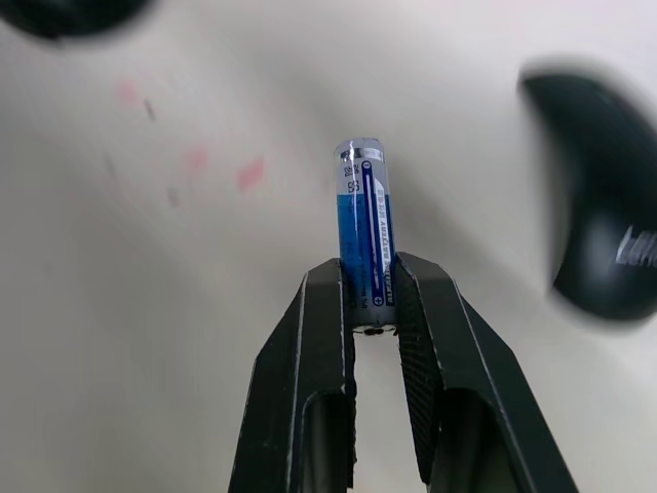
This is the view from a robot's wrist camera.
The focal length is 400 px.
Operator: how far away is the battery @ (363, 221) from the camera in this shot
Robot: 0.095 metres
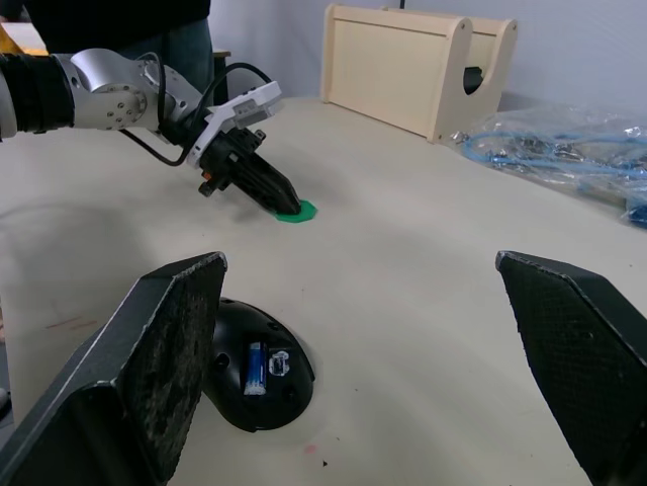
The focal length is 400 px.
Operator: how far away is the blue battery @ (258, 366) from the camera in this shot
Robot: 0.222 metres
